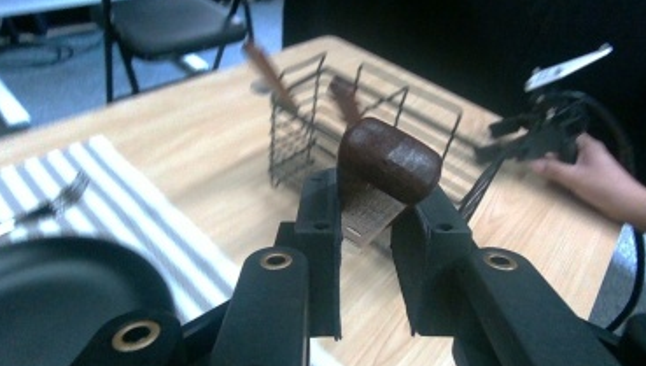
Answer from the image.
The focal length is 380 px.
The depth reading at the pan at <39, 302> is 30 cm.
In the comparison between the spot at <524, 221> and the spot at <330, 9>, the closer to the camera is the spot at <524, 221>.
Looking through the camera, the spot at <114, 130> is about 49 cm away.
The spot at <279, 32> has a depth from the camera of 231 cm.
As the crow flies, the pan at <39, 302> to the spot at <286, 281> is 33 cm.
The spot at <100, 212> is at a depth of 39 cm.
